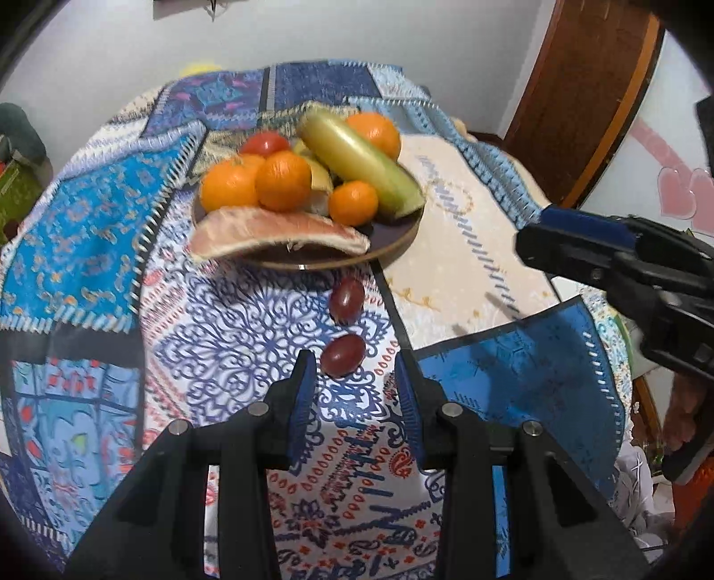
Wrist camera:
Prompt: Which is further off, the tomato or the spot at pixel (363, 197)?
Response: the tomato

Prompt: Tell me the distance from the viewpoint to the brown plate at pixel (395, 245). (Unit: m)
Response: 0.179 metres

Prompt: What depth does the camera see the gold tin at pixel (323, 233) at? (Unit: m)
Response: no gold tin visible

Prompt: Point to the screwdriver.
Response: no screwdriver in this image

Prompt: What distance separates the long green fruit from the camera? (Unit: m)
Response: 0.184 metres

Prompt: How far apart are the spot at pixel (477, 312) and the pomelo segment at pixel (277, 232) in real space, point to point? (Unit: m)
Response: 0.146 metres

